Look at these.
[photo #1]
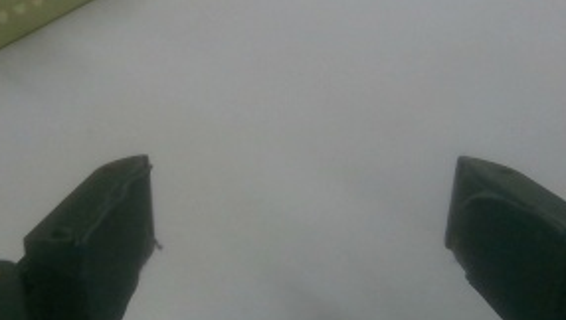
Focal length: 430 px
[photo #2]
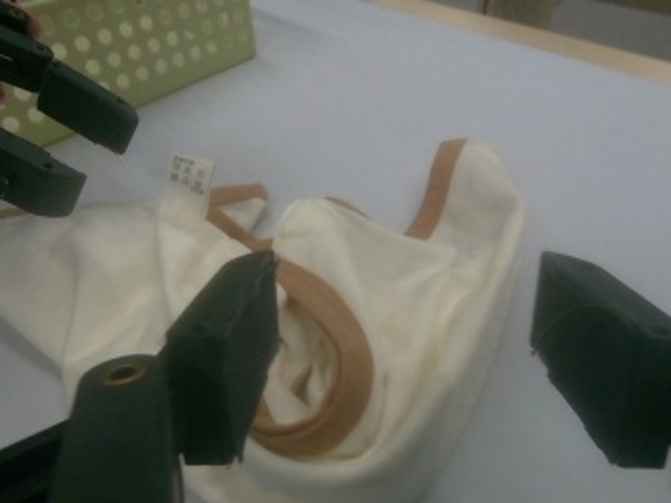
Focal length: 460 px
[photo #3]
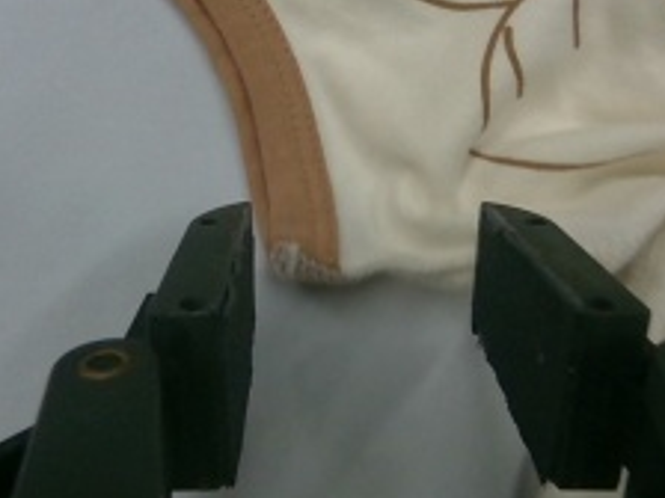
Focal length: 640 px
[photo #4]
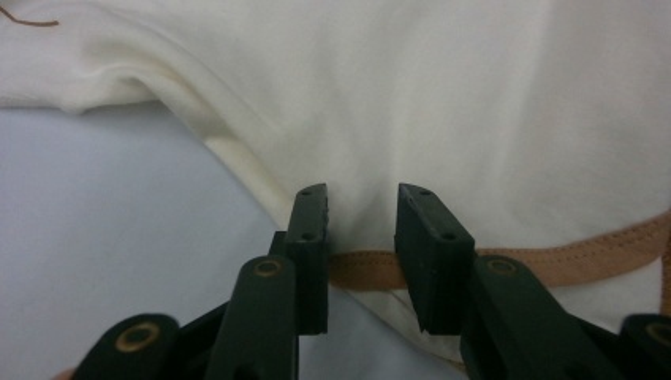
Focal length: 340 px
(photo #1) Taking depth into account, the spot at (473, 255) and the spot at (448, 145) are 12.4 centimetres apart.
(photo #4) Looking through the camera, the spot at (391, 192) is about 10.0 centimetres away.
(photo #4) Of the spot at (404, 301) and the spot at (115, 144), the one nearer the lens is the spot at (404, 301).
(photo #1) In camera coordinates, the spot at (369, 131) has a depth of 21.5 centimetres.
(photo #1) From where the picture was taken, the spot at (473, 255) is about 8.7 centimetres away.
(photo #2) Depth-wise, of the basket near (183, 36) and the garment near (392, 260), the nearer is the garment.
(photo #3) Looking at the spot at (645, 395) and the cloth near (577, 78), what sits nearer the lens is the spot at (645, 395).
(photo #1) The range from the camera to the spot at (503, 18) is 26.7 centimetres.
